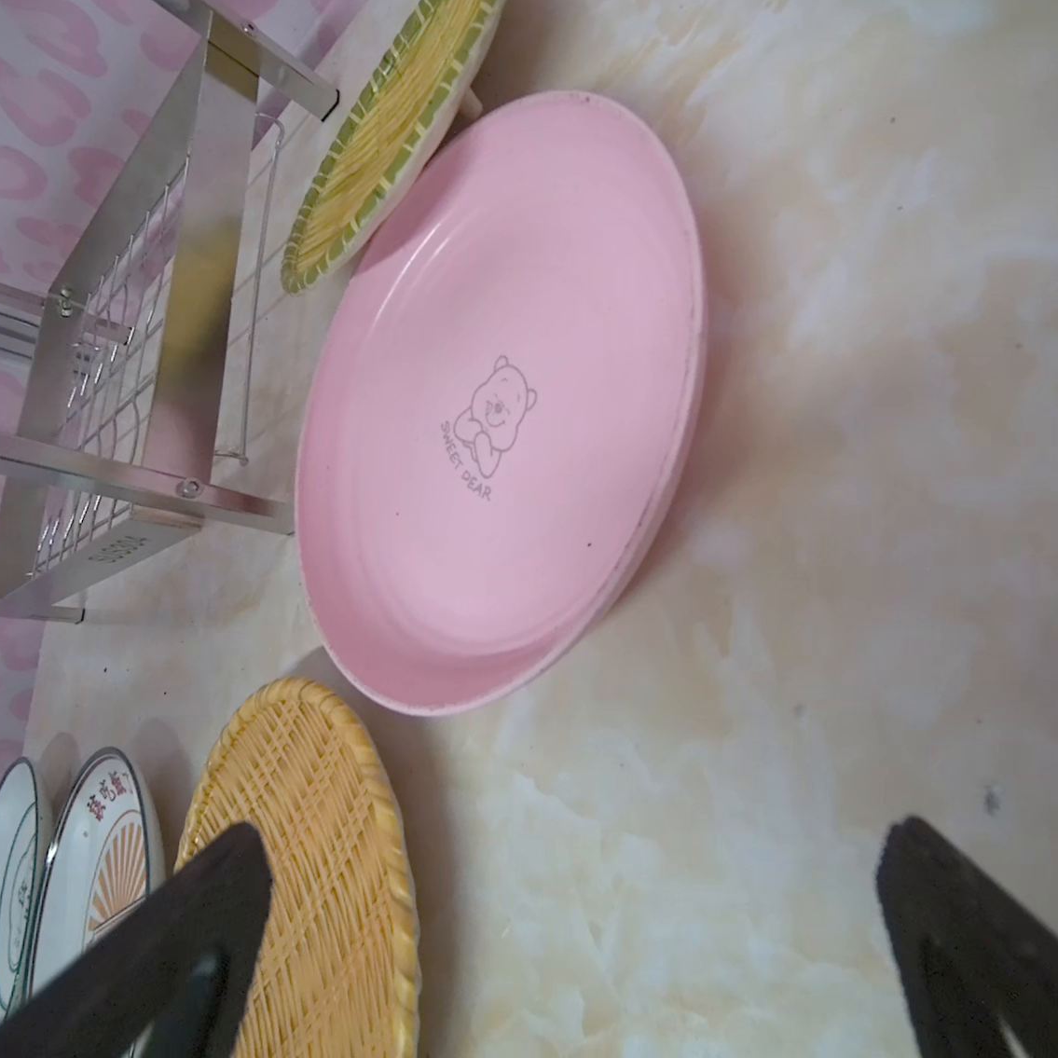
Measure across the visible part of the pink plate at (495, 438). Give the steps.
Actual size: about 19.4 cm
Edge pixels: (409, 711), (598, 97)
Apparent size = sqrt((598 - 409)^2 + (711 - 97)^2) = 642 px
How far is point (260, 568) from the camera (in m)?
0.346
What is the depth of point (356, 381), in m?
0.281
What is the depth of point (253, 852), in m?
0.092
